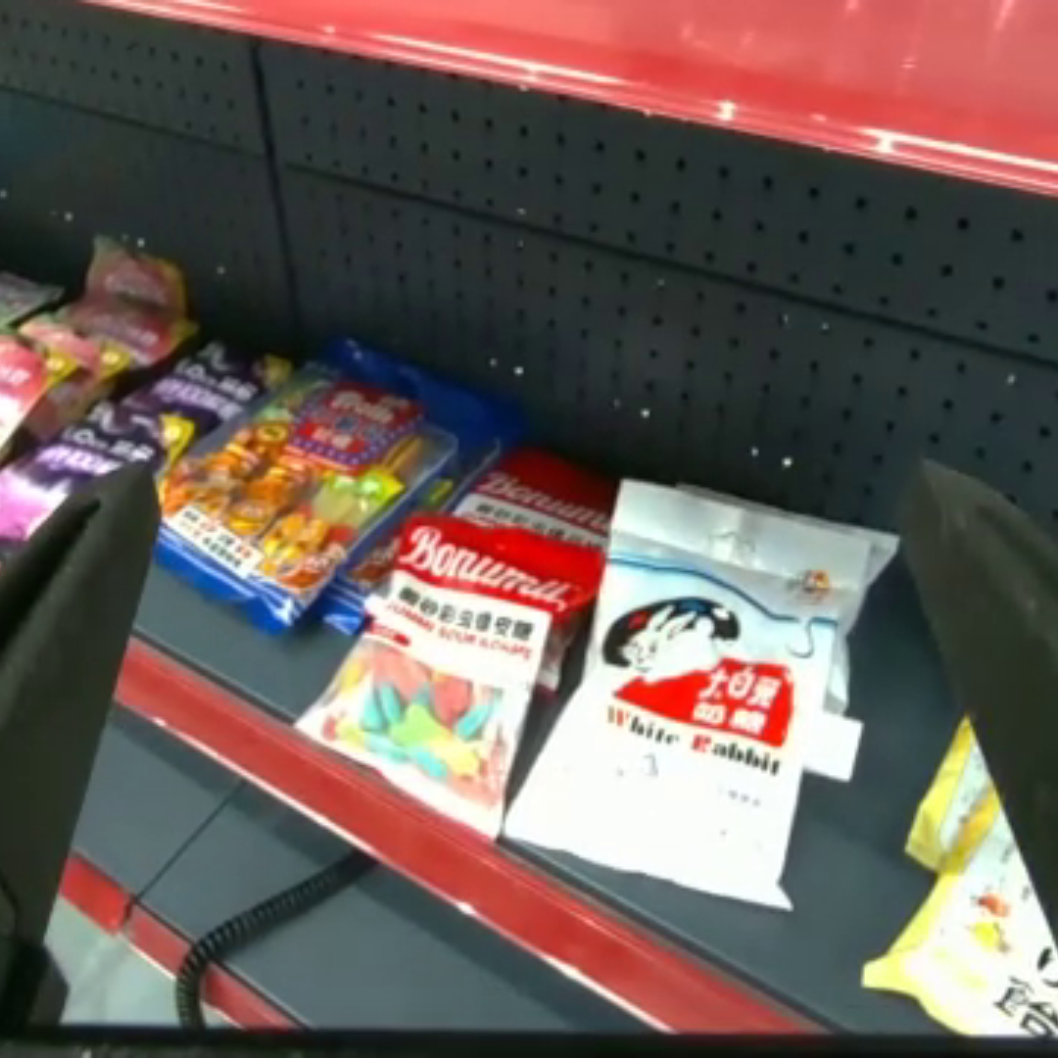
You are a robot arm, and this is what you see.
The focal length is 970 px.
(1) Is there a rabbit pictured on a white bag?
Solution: Yes, a white bag has a rabbit pictured on it.
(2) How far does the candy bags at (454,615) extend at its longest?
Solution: 168 millimetres or so.
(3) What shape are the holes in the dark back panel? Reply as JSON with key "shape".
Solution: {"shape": "round"}
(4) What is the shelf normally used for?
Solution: Displaying goods for sale
